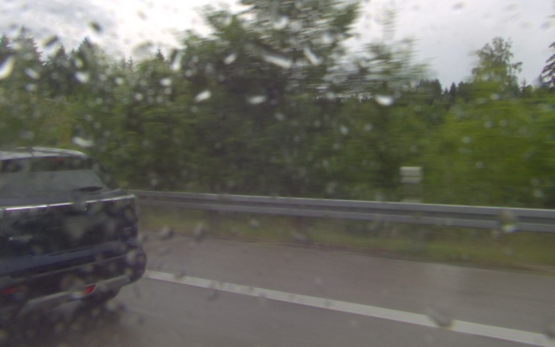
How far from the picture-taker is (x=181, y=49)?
1161cm

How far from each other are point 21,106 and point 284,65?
1173 cm

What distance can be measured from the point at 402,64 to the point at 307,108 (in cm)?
263

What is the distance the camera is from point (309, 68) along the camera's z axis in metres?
13.0

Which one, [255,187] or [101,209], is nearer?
[101,209]

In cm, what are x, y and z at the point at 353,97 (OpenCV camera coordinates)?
(189, -181, 1218)

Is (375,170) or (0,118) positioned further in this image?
(0,118)

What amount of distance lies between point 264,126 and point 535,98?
6.18 m

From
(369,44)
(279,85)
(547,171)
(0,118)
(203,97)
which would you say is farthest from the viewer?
(0,118)

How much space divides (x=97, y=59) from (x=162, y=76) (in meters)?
3.06

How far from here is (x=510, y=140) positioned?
10.1 m

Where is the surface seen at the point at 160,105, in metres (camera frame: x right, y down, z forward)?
(-3.58, -1.98, 14.72)

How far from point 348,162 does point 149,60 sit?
25.6ft

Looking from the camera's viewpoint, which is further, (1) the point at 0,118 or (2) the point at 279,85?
(1) the point at 0,118

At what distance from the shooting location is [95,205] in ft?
9.19

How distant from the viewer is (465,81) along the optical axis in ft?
33.0

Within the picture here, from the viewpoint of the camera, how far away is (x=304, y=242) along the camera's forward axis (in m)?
8.69

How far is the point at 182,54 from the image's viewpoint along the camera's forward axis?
11672 millimetres

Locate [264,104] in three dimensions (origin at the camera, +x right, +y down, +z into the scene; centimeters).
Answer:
(-34, -168, 1245)

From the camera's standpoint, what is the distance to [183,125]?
14407 mm

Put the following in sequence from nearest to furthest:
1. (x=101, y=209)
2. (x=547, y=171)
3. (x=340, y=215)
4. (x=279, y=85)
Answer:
(x=101, y=209) → (x=340, y=215) → (x=547, y=171) → (x=279, y=85)

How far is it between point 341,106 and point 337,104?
247mm

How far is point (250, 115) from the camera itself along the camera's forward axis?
12.1 metres
